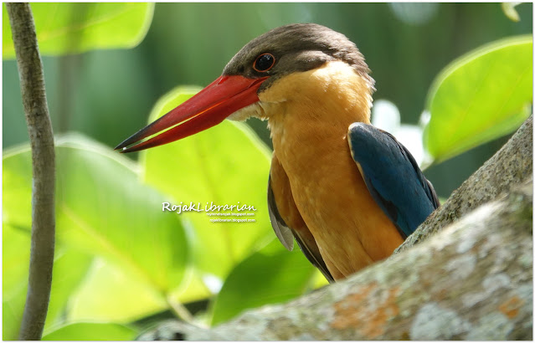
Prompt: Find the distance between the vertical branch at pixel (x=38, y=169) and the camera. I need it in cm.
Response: Estimated at 45.9cm.

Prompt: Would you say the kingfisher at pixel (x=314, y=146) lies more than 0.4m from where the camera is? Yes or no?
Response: yes

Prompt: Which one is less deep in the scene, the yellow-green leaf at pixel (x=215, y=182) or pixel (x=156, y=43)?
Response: I'd say the yellow-green leaf at pixel (x=215, y=182).

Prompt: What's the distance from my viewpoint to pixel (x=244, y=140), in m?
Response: The camera is 0.514m from pixel (x=244, y=140).

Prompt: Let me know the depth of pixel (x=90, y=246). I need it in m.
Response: About 0.490m from the camera.

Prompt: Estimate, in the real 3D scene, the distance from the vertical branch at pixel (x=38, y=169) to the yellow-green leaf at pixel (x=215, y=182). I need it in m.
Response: Just about 0.102m.

